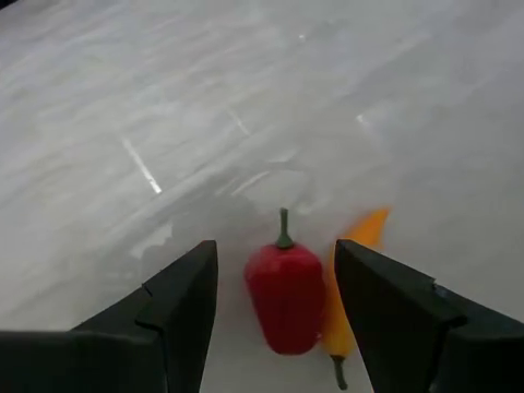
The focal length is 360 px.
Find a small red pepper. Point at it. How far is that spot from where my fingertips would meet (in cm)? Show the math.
Where the fingertips would meet: pixel (275, 261), depth ≈ 11.0 cm
Small red pepper: pixel (282, 268), depth ≈ 10.8 cm
Forward = object depth - fingertip depth = 10.8 - 11.0 = -0.2 cm
Right of the fingertips ≈ 0.2 cm
Down from the fingertips ≈ 0.2 cm
Straight-line distance = √(forward² + right² + down²) = √((-0.2)² + 0.2² + 0.2²) = 0.3 cm
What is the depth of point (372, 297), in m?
0.081
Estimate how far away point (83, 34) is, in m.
0.128
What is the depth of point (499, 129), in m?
0.140
